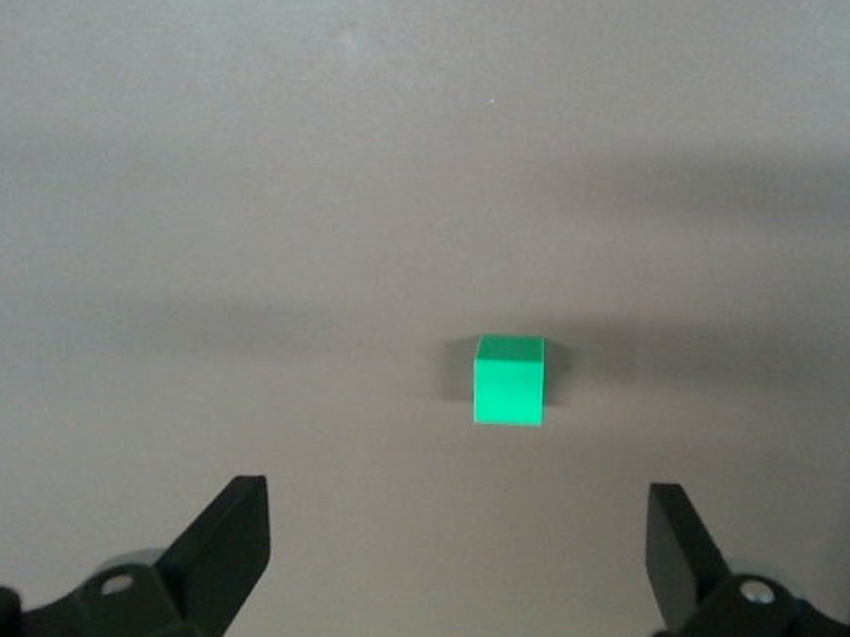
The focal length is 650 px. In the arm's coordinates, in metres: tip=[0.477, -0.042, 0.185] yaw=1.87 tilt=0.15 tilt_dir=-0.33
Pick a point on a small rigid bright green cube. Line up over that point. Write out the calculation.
Small rigid bright green cube: pixel (511, 361)
Where the gripper would land: (510, 323)
Offset right in the image ≈ 0.002 m
Offset up in the image ≈ -0.010 m
Image right, in the arm's axes = (cos(yaw), sin(yaw)) = (cos(1.87), sin(1.87)) = (-0.295, 0.956)
Image up, in the arm's axes = (-sin(yaw), cos(yaw)) = (-0.956, -0.295)
Move = offset right × image right + offset up × image up = 0.002 × (-0.295, 0.956) + (-0.010) × (-0.956, -0.295) = (0.009, 0.005) m
Goal = tip + move = (0.477, -0.042) + (0.009, 0.005) = (0.486, -0.037) m
Length of the move = √(0.009² + 0.005²) = 0.010 m
Lined up before the move (within 0.02 m)? 0.010 < 0.02, so yes
